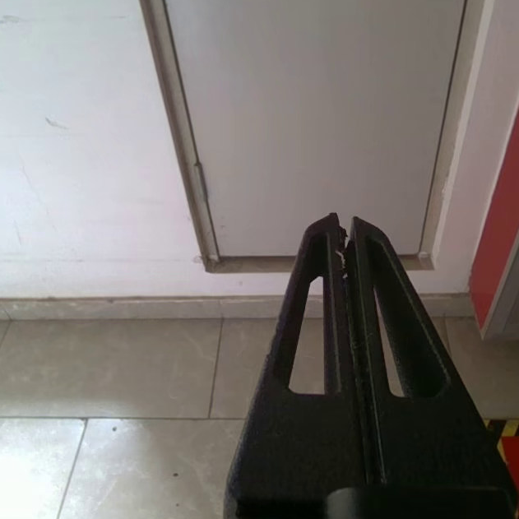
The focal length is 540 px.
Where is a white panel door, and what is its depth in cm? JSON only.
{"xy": [311, 104], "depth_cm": 103.5}
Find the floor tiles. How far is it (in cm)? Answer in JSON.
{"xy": [16, 367], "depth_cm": 139.2}
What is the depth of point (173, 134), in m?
1.06
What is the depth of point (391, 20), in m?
0.92
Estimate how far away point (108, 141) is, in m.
1.07
